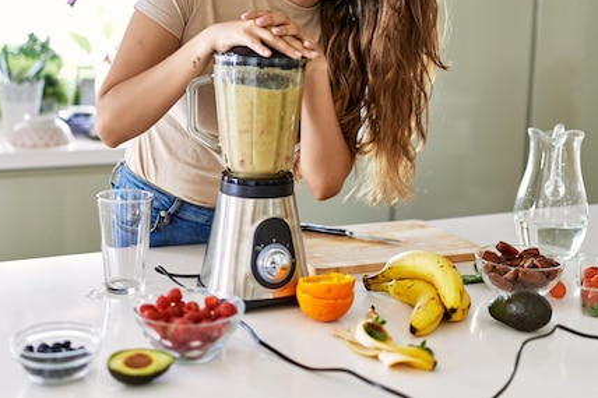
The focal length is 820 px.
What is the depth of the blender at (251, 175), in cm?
106.5
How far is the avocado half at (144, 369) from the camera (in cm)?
84.2
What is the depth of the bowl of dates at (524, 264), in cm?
109.5
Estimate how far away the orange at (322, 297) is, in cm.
101.9
